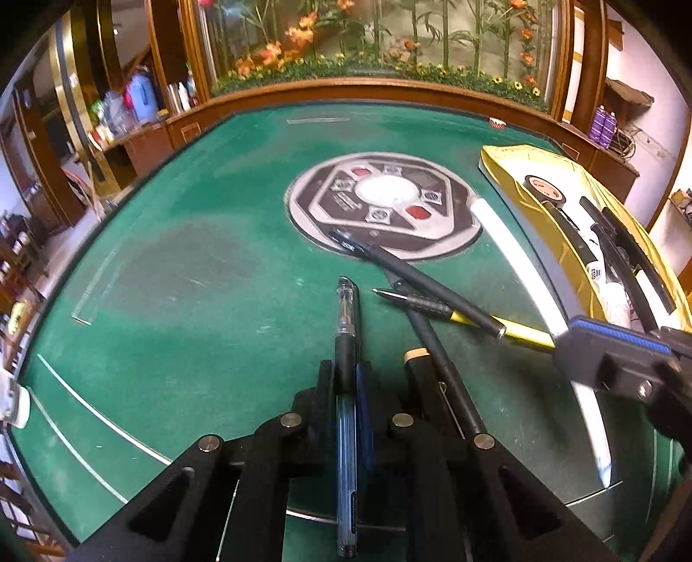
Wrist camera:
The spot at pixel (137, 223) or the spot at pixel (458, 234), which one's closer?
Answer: The spot at pixel (458, 234).
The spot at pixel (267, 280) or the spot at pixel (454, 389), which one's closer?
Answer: The spot at pixel (454, 389).
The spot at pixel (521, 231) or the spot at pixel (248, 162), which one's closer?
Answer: The spot at pixel (521, 231).
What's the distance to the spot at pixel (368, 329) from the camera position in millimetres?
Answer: 156 millimeters.
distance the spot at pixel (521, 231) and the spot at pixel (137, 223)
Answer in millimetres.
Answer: 437 millimeters.
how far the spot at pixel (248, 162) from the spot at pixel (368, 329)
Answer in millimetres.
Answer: 297 millimeters.
